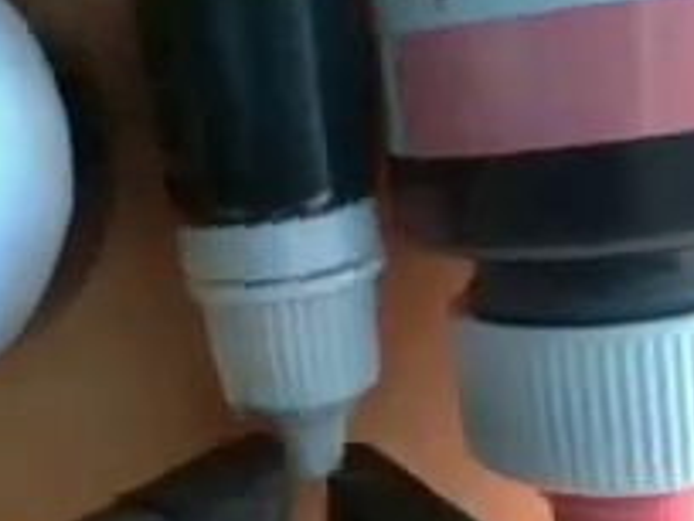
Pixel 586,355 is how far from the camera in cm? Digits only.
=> 8.8
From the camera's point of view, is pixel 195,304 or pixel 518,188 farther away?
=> pixel 195,304
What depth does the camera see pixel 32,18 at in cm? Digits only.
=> 9.5
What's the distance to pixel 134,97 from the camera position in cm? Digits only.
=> 10.3
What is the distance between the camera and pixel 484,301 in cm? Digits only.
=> 9.4
